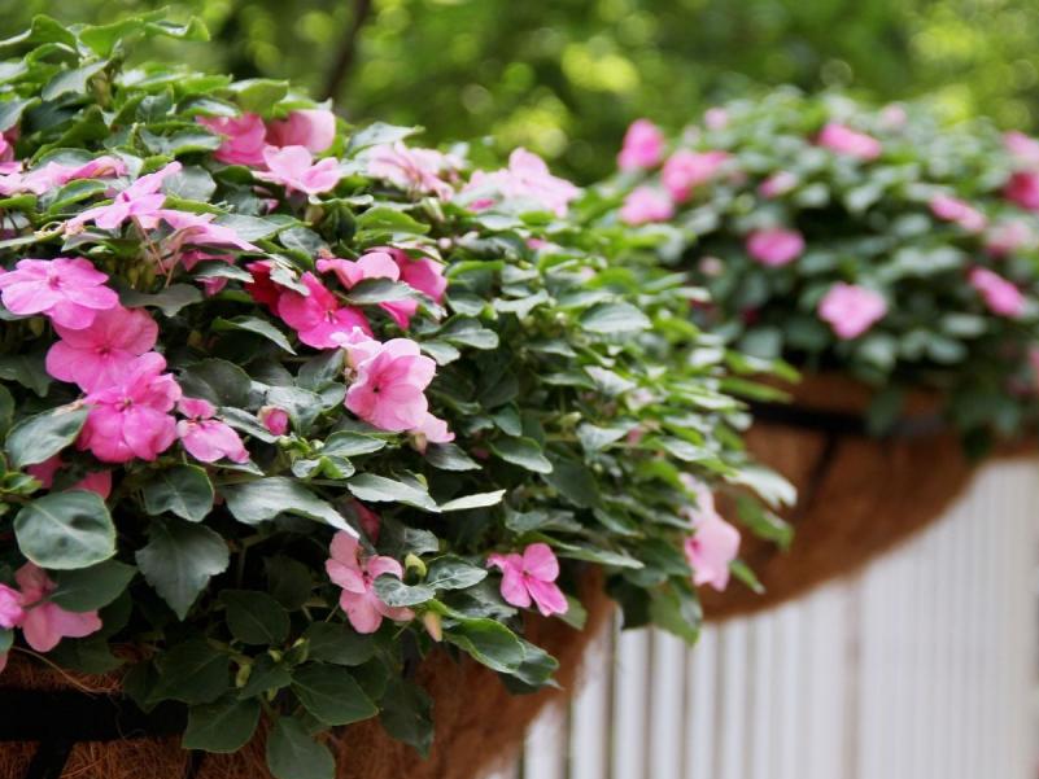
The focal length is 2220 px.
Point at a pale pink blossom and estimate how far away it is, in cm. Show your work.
Location: (130, 204)
Opposite edges: (70, 232), (180, 169)
Size in the image = sqrt((180 - 70)^2 + (232 - 169)^2) = 127 px
True size: about 4.7 cm
Depth = focal length * true size / size in the image = 2220 * 4.7 / 127 = 82.2 cm
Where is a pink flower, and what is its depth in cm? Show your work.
Location: (522, 186)
Opposite edges: (467, 183), (579, 188)
Size in the image = sqrt((579 - 467)^2 + (188 - 183)^2) = 112 px
True size: about 5.5 cm
Depth = focal length * true size / size in the image = 2220 * 5.5 / 112 = 109.0 cm
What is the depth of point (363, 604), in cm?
82.8
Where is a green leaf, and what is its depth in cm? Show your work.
Location: (280, 502)
Opposite edges: (222, 493), (357, 532)
Size in the image = sqrt((357 - 222)^2 + (532 - 493)^2) = 141 px
True size: about 5.1 cm
Depth = focal length * true size / size in the image = 2220 * 5.1 / 141 = 80.3 cm
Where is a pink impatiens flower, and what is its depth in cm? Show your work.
Location: (101, 348)
Opposite edges: (48, 373), (155, 322)
Size in the image = sqrt((155 - 48)^2 + (373 - 322)^2) = 119 px
True size: about 4.4 cm
Depth = focal length * true size / size in the image = 2220 * 4.4 / 119 = 82.1 cm
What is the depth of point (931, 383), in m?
1.54
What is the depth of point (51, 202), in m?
0.86
